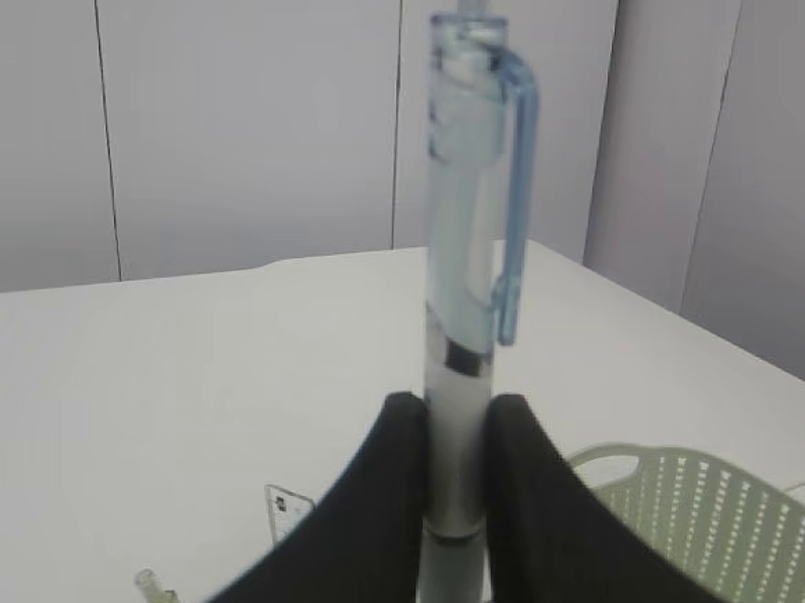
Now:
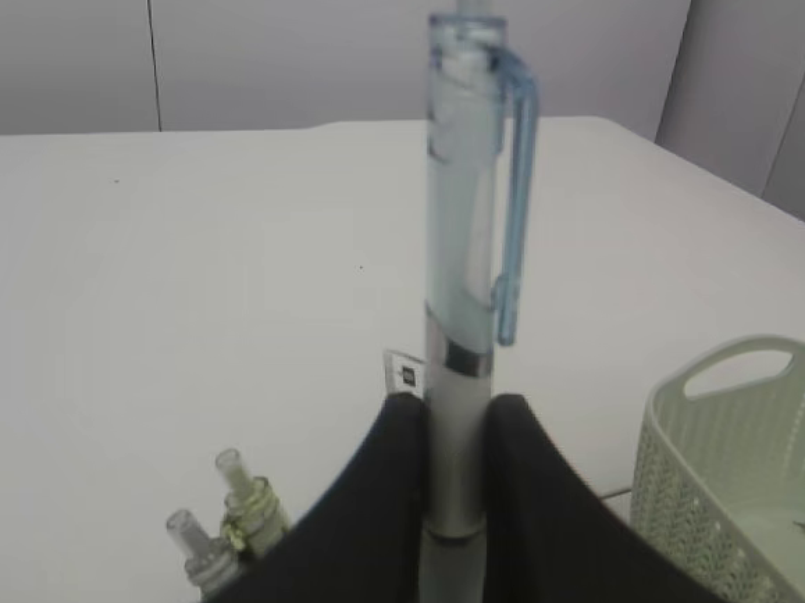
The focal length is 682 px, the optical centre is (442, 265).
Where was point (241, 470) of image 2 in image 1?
[154, 586]
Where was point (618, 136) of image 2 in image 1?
[541, 257]
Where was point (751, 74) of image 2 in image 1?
[658, 193]
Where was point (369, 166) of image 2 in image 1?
[310, 300]
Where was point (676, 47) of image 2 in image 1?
[591, 173]
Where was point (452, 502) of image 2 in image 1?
moved
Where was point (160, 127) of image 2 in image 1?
[120, 279]
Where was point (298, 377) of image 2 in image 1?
[233, 507]
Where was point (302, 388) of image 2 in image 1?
[237, 517]
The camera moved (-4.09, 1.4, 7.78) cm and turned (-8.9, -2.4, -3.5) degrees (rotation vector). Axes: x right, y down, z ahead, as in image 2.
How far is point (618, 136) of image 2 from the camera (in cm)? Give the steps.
In image 1: (541, 257)
Lens distortion: small
With the camera's turn undone = (541, 257) rotated by (8.9, 2.4, 3.5) degrees = (576, 157)
Shift in x = 576 − 618 = -42 px
Pixels from centre = 576 − 442 = 134 px
Depth = (focal length × move right − pixels from centre × move ahead) / shift = (682 × (-4.09) − 134 × 7.78) / (-42) = (-2789.38 − 1042.52) / (-42) = -3831.9 / (-42) = 91.2 cm
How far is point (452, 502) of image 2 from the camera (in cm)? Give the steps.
In image 1: it moved, so can't triangulate
Estimated depth ≈ 11.4 cm
